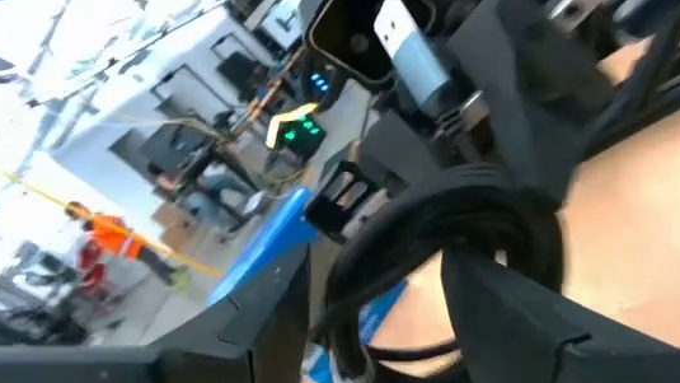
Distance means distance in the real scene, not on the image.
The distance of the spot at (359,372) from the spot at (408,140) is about 84 millimetres.
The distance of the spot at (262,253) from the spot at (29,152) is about 5193 millimetres.
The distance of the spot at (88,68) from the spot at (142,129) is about 864 millimetres.
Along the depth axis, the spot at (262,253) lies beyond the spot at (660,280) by 146 millimetres.
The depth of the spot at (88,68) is 4606 millimetres.
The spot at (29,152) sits 4446 millimetres from the camera.
